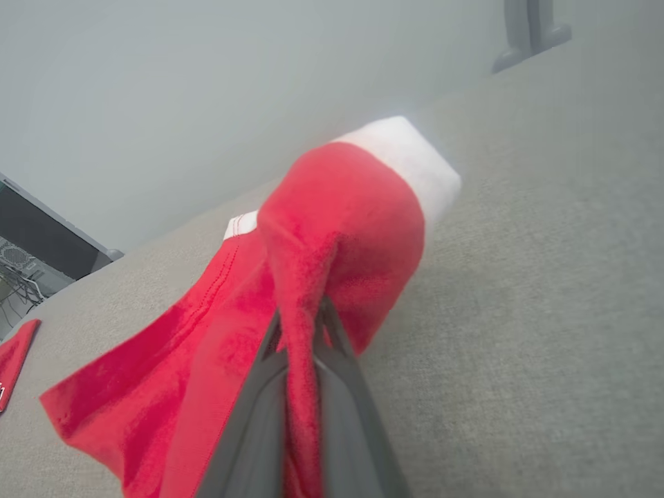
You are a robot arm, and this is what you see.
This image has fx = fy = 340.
Question: Find the distance between the point at [490, 253] and the camera. Use a full sentence.
Answer: Along the camera's viewing axis, the point at [490, 253] is 18.2 cm out.

Question: how far away is the point at [97, 280] from the camera in this shot
Use a full sentence.
Answer: From where the picture was taken, the point at [97, 280] is about 44.2 cm away.

Question: Camera-to-point at [519, 48] range? Use a full sentence.
Answer: The z-distance from the camera to the point at [519, 48] is 51.8 cm.

Question: Tell me the distance between the camera and the point at [182, 28]. Use a full sentence.
Answer: Seen from the camera, the point at [182, 28] lies at a depth of 46.5 cm.

Question: distance from camera to the point at [76, 146]? Tell me briefly.
Answer: The point at [76, 146] sits 58.1 cm from the camera.

